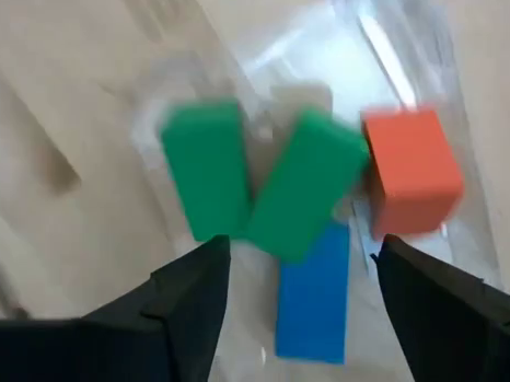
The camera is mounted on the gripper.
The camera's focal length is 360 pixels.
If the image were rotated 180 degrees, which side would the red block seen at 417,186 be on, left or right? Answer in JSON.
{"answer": "left"}
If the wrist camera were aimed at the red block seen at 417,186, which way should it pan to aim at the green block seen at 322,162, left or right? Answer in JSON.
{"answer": "left"}
